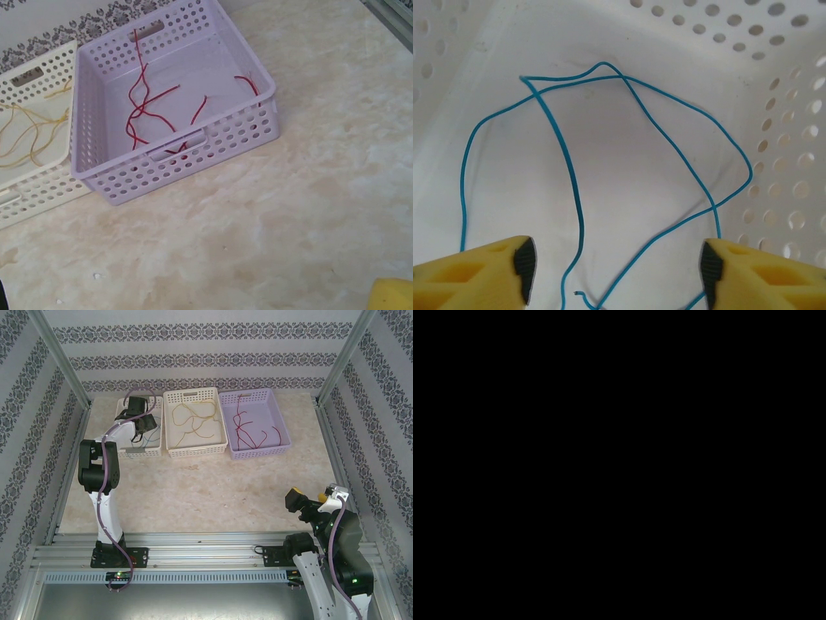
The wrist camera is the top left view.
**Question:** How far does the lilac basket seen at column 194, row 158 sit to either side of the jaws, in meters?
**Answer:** 0.012 m to the right

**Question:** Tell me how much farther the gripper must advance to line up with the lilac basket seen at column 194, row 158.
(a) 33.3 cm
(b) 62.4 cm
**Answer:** (a)

